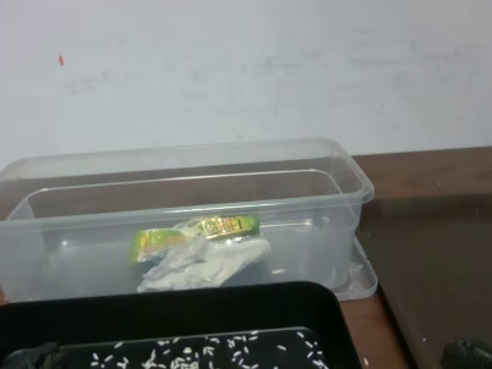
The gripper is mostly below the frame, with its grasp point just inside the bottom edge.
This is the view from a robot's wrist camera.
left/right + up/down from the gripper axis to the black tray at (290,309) right by 30 mm / down by 130 mm
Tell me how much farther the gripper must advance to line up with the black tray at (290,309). ~182 mm
